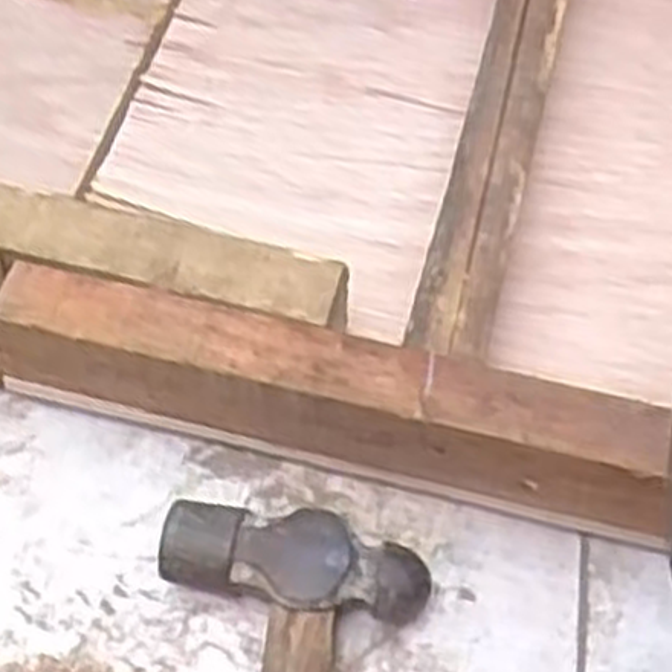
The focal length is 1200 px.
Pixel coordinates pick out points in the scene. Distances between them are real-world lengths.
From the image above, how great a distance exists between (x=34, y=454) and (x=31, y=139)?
182 millimetres

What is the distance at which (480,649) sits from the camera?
1.779 feet

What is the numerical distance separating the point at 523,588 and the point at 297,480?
0.116m

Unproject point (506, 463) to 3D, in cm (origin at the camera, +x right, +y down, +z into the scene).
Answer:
(7.4, 5.5, 52.8)

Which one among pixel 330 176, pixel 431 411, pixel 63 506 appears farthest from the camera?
pixel 330 176

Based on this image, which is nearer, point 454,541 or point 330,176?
point 454,541

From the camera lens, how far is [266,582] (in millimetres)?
523

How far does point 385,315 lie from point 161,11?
0.759 feet

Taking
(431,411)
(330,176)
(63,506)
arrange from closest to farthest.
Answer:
(431,411), (63,506), (330,176)

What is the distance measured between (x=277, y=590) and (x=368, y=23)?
34.0 cm

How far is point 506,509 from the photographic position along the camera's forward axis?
1.870 feet

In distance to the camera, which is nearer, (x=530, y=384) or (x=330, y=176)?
(x=530, y=384)

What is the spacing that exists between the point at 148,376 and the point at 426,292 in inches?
5.22

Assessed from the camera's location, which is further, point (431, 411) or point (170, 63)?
point (170, 63)

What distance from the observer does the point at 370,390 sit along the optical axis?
521 mm

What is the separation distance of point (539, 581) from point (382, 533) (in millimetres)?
75

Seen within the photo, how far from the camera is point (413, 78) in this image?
0.685m

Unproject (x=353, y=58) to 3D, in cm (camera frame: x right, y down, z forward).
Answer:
(1.0, -15.9, 68.8)

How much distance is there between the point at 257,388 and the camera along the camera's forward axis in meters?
0.528

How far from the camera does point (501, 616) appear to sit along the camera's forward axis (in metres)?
0.551

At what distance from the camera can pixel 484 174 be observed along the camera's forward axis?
0.585 meters

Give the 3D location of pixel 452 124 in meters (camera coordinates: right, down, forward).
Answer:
(0.064, -0.117, 0.667)

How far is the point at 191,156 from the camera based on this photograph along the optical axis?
25.56 inches
